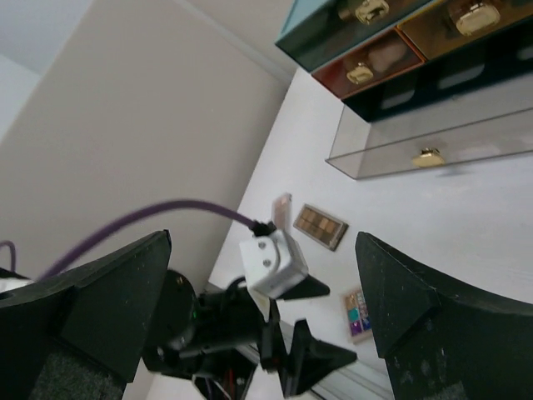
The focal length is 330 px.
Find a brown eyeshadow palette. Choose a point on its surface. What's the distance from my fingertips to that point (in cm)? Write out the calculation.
Where the fingertips would meet: at (260, 239), depth ≈ 14.9 cm
Brown eyeshadow palette: at (326, 229), depth ≈ 56.6 cm
Forward = object depth − fingertip depth = 56.6 − 14.9 = 41.7 cm
Right of the fingertips ≈ 9.8 cm
Down from the fingertips ≈ 3.6 cm
Straight-line distance = √(forward² + right² + down²) = √(41.7² + 9.8² + 3.6²) = 43.0 cm
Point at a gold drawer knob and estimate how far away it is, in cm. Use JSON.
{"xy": [430, 157], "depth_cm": 41.3}
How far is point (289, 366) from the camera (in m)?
0.296
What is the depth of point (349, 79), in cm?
51.6
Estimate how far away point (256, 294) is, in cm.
26.8
